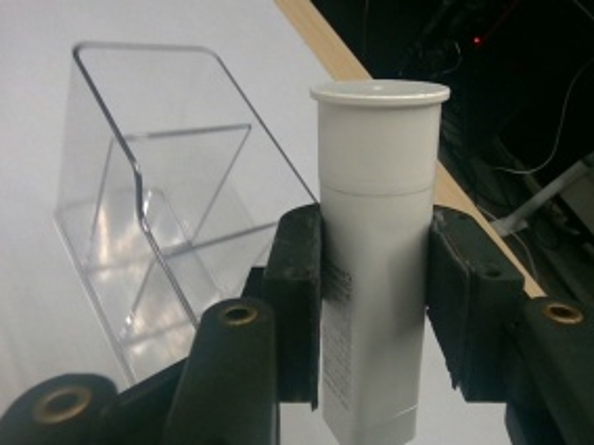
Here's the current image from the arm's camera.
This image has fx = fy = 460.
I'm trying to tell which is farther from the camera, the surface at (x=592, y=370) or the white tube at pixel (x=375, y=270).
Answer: the white tube at pixel (x=375, y=270)
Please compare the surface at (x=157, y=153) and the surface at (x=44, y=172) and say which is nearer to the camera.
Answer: the surface at (x=157, y=153)
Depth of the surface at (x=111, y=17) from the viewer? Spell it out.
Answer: fourteen inches
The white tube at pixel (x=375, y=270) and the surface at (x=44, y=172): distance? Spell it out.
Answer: nine inches
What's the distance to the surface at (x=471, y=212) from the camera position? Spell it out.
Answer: eighteen inches
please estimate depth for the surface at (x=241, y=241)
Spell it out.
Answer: nine inches
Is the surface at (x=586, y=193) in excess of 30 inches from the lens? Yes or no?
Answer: yes
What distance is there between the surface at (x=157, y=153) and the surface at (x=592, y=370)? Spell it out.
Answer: seven inches
